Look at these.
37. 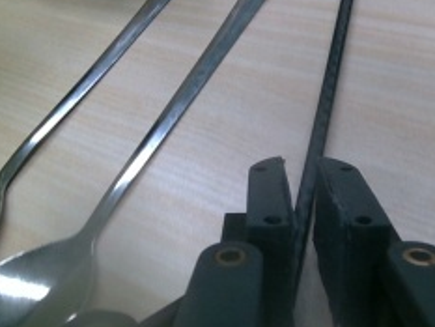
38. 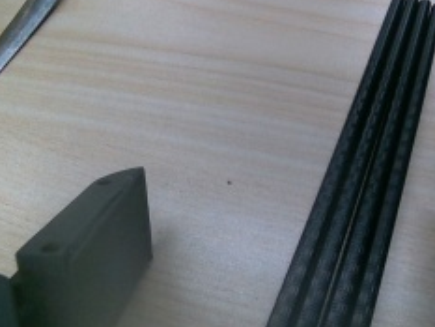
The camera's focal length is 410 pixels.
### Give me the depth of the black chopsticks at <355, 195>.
I'd estimate 10.4 centimetres.

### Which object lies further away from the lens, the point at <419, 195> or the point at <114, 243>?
Farther: the point at <419, 195>

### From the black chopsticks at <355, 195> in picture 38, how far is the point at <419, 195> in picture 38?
About 1.8 centimetres apart.

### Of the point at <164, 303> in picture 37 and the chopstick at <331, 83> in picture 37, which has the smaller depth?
The closer one is the point at <164, 303> in picture 37.

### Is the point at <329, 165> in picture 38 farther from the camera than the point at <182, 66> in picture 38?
no

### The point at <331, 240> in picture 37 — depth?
7.8 centimetres or so.

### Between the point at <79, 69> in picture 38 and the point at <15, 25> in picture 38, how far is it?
That's roughly 3.4 centimetres.

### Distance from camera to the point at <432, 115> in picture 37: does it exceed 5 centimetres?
yes

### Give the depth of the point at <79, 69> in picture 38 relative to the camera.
That's 14.0 centimetres.

